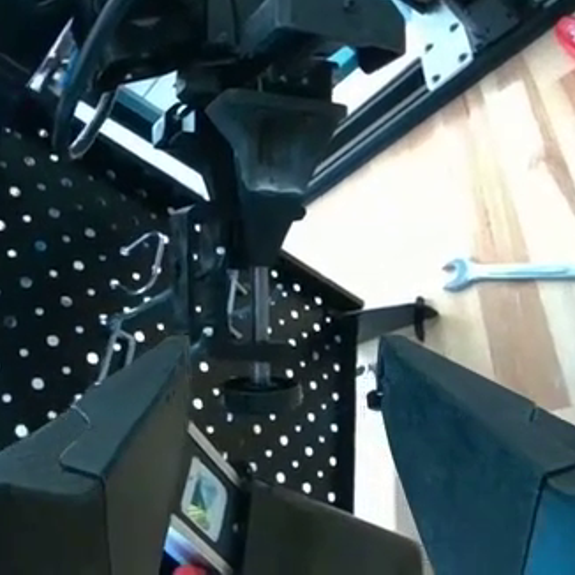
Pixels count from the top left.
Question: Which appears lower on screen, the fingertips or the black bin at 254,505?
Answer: In the 2D image, the black bin at 254,505 appears lower than the fingertips.

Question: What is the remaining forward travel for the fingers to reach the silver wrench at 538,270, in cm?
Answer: Roughly 26.7cm ahead of the tips.

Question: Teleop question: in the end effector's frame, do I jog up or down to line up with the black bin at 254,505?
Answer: You'd move down.

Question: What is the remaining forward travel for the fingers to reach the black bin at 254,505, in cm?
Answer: Roughly 10.2cm ahead of the tips.

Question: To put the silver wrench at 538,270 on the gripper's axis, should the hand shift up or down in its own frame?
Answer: Go down.

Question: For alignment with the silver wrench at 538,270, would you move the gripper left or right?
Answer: Going by the photo, right.

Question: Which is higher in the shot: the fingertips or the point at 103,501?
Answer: In the shot, the fingertips appear higher than the point at 103,501.

